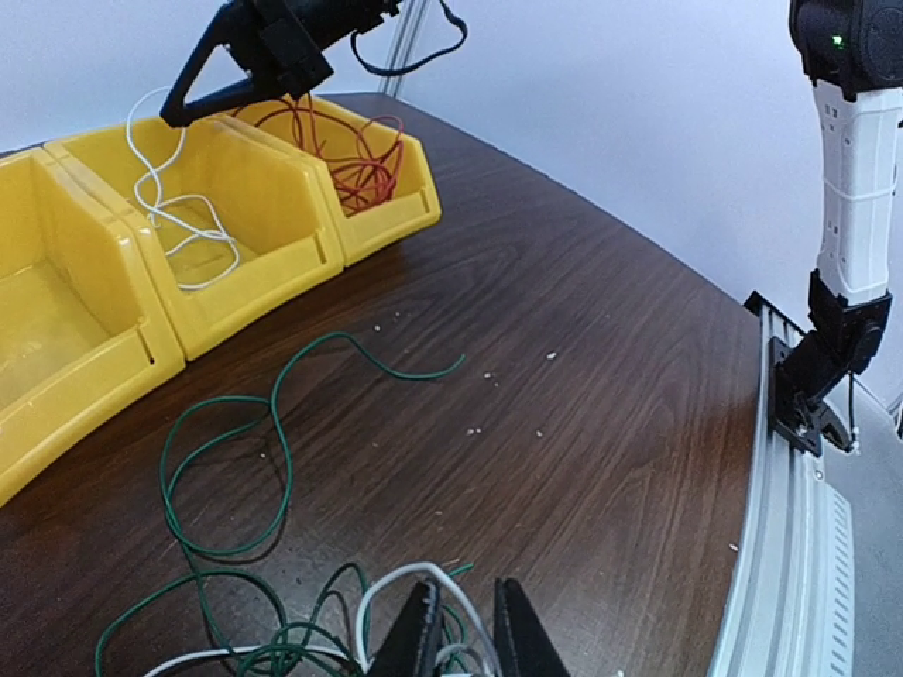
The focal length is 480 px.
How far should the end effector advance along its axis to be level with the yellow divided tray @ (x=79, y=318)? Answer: approx. 0.138 m
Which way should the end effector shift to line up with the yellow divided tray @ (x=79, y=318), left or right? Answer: left
